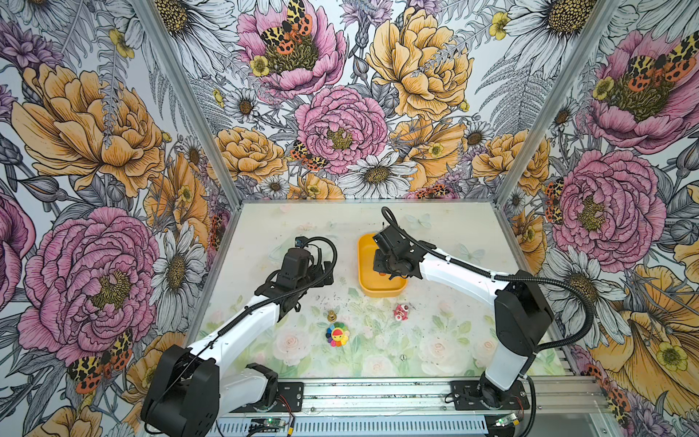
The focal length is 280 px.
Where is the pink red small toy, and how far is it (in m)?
(400, 312), 0.864 m
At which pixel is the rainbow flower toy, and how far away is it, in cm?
(337, 333), 85.1 cm
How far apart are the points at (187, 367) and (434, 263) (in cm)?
47.9
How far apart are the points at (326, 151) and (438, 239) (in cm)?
56.6
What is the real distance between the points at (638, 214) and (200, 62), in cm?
125.5
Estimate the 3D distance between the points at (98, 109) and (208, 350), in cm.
58.9
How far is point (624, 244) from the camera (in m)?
0.703
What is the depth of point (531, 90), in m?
0.912
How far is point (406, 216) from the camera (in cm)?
119.1
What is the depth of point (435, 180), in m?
1.200
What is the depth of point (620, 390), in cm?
71.6
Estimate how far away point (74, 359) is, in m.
0.553
